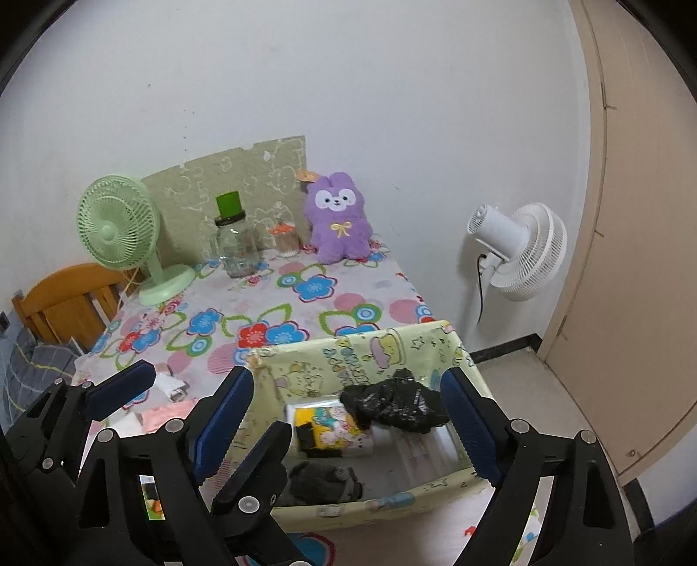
- If I want to set a napkin beside the desk fan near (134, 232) on the side away from the plush toy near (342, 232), which side of the desk fan is that in the image, right or left?
= left
- If you listed the objects in the order a Hebrew reader scans a line, which comes first, the plush toy or the desk fan?
= the plush toy
